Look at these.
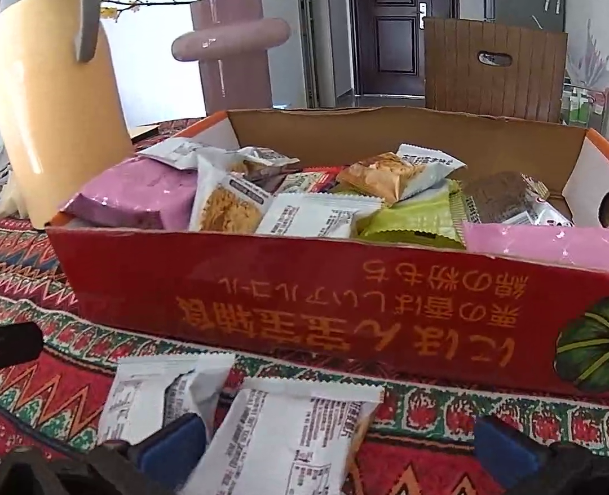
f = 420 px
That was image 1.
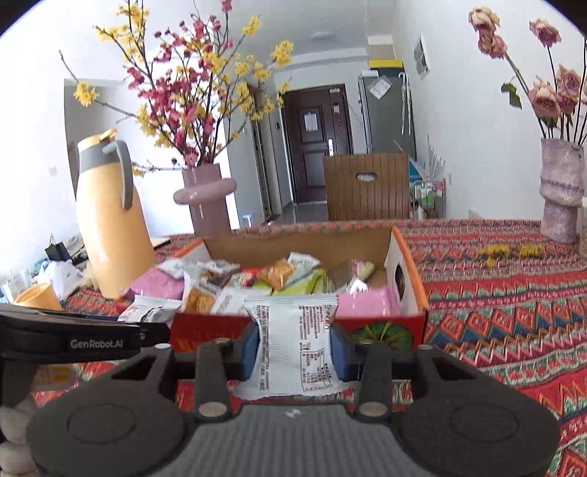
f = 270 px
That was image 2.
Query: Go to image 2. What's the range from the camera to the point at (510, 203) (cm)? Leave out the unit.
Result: 86.4
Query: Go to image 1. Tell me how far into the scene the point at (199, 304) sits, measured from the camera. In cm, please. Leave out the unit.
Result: 19.1
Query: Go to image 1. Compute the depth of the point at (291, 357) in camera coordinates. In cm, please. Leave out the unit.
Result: 19.6
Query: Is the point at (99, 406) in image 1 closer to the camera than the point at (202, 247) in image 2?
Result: yes
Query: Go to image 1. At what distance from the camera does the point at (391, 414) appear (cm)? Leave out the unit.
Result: 16.1
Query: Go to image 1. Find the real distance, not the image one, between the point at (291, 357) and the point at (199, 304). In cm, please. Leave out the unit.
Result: 5.0
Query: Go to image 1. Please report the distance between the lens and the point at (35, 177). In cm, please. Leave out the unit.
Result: 36.2
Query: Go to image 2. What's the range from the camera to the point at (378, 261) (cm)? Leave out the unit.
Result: 41.4
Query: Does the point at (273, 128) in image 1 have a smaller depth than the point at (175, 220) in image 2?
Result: yes
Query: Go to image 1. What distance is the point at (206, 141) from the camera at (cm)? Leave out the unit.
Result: 35.1
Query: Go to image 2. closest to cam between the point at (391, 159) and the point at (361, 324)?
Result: point at (361, 324)
